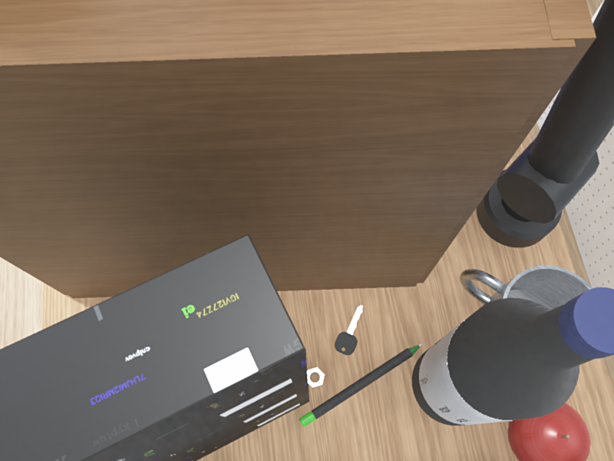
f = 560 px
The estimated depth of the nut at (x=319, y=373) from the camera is 20.9 in.
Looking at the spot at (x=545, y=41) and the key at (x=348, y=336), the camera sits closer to the spot at (x=545, y=41).
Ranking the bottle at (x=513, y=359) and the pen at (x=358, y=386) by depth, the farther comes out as the pen.
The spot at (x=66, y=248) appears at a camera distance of 16.7 in.
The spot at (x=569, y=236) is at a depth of 48.8 in.
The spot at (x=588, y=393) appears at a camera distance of 20.9 in.
